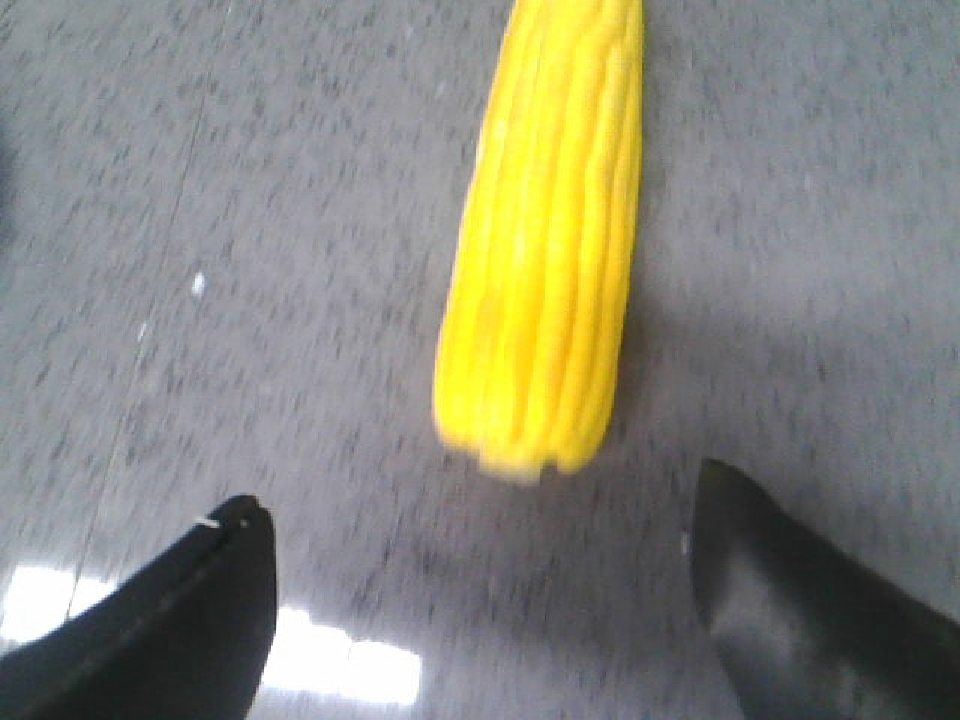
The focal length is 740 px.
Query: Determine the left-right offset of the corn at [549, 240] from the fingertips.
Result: 0.017 m to the right
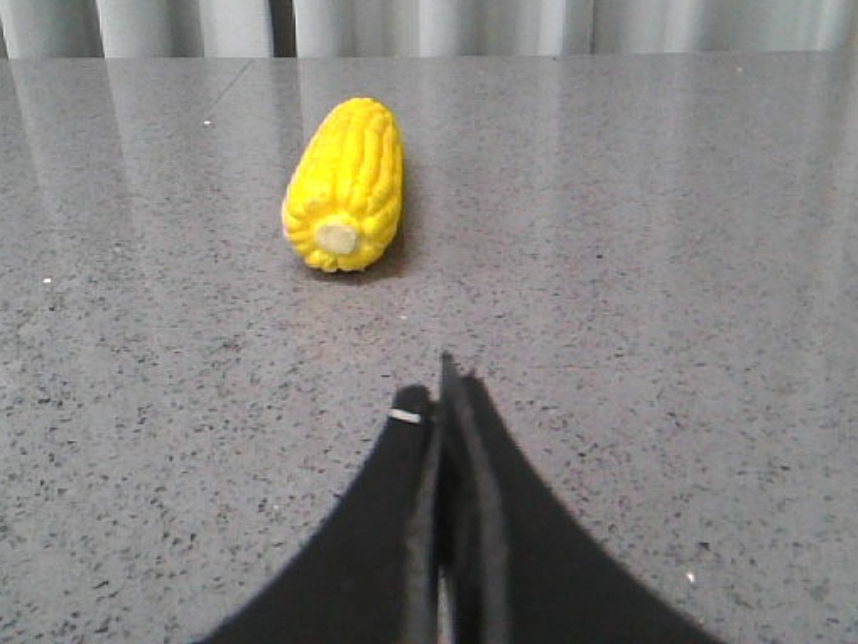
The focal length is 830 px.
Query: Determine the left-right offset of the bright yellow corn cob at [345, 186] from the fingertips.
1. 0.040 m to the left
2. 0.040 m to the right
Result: 1
